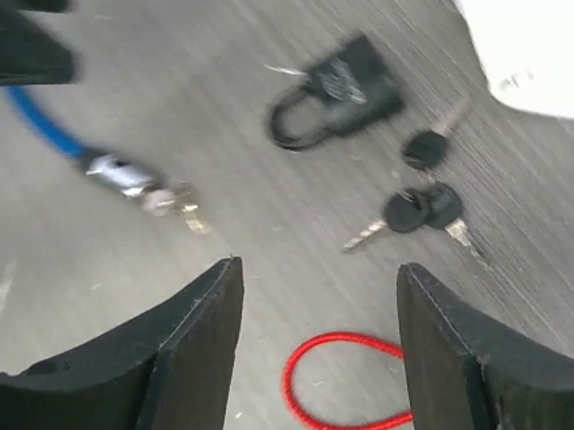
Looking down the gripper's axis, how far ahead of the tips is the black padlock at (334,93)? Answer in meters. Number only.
0.191

